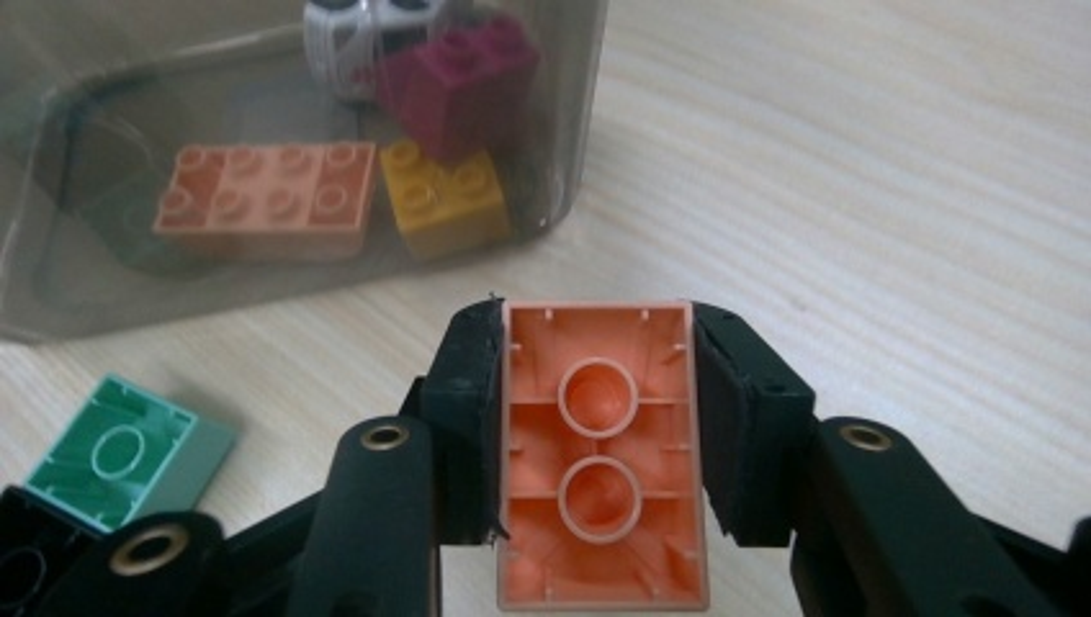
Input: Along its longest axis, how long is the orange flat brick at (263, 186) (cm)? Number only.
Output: 6.4
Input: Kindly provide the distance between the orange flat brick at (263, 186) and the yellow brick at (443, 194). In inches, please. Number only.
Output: 2.2
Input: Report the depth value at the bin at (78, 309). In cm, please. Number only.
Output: 18.1
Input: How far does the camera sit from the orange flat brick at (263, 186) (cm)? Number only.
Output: 16.9
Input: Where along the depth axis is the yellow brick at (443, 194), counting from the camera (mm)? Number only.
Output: 164
